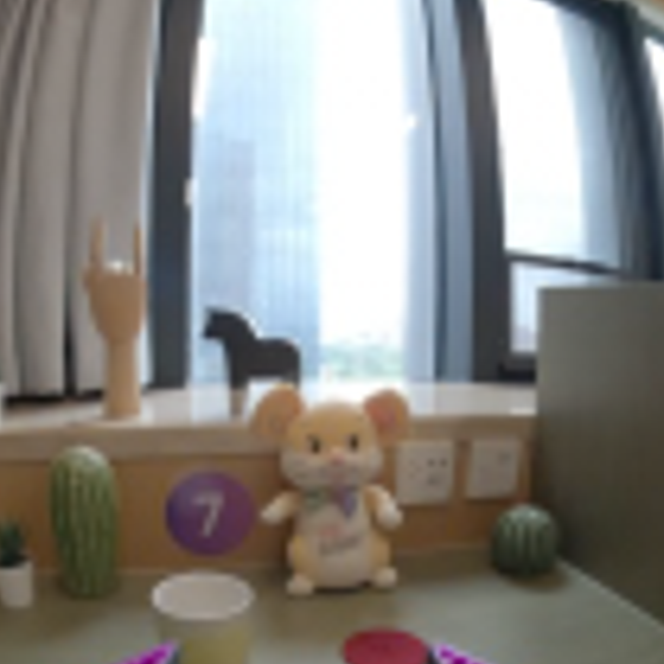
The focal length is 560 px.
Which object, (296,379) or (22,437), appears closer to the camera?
(22,437)

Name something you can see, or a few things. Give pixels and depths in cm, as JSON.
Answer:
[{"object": "small red disc", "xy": [386, 654], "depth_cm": 49.2}, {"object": "teddy bear", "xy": [335, 494], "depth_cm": 64.9}, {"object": "purple ball", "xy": [207, 513], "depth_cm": 69.4}, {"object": "cream cup", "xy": [207, 622], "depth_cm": 41.2}, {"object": "green cactus-like toy", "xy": [86, 520], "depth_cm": 56.8}]

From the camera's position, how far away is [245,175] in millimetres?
1313

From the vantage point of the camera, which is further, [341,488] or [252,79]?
[252,79]

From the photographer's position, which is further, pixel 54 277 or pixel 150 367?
pixel 150 367

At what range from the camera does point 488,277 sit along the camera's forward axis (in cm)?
138.4

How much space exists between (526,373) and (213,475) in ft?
3.30

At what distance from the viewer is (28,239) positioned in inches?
34.90

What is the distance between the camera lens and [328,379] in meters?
1.39

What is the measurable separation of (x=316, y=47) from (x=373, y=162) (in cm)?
36.1

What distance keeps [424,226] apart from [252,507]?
99.6 centimetres

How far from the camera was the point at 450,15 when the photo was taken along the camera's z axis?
1389 mm

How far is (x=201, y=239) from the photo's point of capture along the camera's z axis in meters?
1.28

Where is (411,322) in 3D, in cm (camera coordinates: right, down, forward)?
(21.0, -3.0, 147.1)

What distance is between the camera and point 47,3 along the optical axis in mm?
909

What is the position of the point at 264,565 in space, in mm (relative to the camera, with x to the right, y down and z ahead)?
(-90, 316, 713)

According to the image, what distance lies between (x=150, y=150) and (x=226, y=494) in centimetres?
71.6

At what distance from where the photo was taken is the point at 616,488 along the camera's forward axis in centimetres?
62.8
